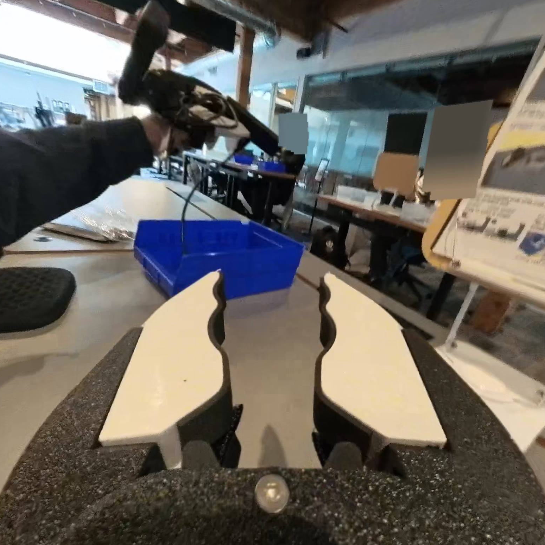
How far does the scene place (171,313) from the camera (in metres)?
0.10

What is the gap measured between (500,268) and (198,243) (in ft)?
1.87

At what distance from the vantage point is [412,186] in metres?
1.88

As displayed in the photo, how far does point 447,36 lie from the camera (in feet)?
11.95

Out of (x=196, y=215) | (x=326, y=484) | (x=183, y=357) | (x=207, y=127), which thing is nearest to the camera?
(x=326, y=484)

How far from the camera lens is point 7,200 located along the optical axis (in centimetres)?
34.0

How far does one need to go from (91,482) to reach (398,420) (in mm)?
64

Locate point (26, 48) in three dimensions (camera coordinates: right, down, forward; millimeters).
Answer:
(-4082, -3691, 5071)

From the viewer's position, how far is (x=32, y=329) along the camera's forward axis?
374mm

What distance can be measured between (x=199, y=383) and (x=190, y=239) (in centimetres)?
62.5

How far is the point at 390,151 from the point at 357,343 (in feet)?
7.36

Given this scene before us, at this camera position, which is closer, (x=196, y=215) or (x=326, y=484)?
(x=326, y=484)

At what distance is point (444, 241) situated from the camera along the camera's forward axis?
0.46 meters

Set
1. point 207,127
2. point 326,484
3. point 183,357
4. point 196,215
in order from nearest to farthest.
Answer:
point 326,484 → point 183,357 → point 207,127 → point 196,215

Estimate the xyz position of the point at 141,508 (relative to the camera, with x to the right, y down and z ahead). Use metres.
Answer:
(-0.021, 0.039, 0.043)

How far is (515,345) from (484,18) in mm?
3521

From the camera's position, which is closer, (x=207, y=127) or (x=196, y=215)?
(x=207, y=127)

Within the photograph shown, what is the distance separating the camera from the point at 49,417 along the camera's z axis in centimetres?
6.2

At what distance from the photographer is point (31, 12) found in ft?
16.48

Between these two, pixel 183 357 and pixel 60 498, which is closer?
pixel 60 498

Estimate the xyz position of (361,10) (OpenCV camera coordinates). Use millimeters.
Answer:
(1306, -3796, 4517)

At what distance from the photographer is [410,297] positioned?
2642 millimetres

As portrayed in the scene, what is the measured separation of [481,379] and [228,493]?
1.711 ft
